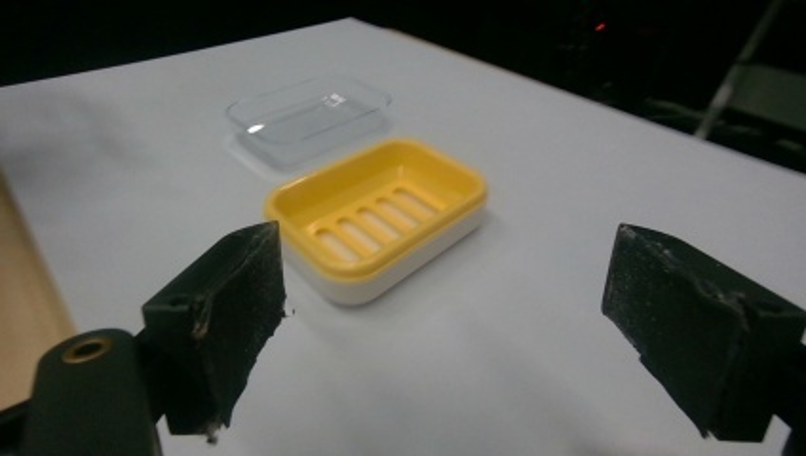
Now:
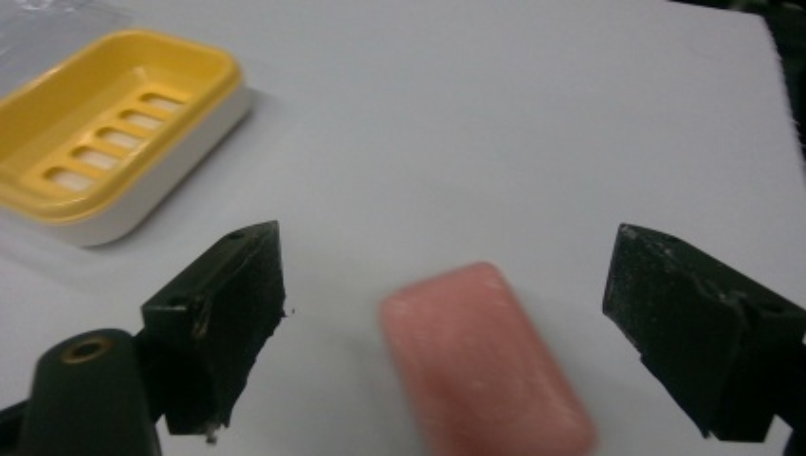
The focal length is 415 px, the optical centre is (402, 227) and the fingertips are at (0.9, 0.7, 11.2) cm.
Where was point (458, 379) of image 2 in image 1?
out of view
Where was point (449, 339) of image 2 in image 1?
out of view
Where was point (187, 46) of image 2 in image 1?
[447, 162]
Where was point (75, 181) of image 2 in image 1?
[333, 242]
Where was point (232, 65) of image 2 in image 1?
[483, 188]
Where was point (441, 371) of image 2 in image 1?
out of view
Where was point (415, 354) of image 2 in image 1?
out of view
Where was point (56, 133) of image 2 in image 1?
[332, 203]
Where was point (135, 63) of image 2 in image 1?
[399, 162]
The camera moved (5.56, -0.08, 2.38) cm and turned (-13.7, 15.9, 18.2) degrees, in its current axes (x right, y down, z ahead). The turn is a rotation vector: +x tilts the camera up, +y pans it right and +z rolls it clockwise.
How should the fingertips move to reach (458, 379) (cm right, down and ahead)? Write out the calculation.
In image 1: out of view, so can't triangulate
Depth by eye ≈ 14.2 cm
Right of the camera = (x - centre x) * depth / focal length = (458 - 402) * 14.2 / 415 = 1.9 cm
Down from the camera = (y - centre y) * depth / focal length = (379 - 227) * 14.2 / 415 = 5.2 cm
Offset = (right, down, depth) - fingertips = (1.9, 5.2, 14.2) - (0.9, 0.7, 11.2) = (1.0, 4.5, 3.0) cm
Between the fingers? no
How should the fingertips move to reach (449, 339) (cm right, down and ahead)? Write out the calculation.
In image 1: out of view, so can't triangulate
Depth by eye ≈ 15.1 cm
Right of the camera = (x - centre x) * depth / focal length = (449 - 402) * 15.1 / 415 = 1.7 cm
Down from the camera = (y - centre y) * depth / focal length = (339 - 227) * 15.1 / 415 = 4.1 cm
Offset = (right, down, depth) - fingertips = (1.7, 4.1, 15.1) - (0.9, 0.7, 11.2) = (0.8, 3.4, 3.9) cm
Between the fingers? no
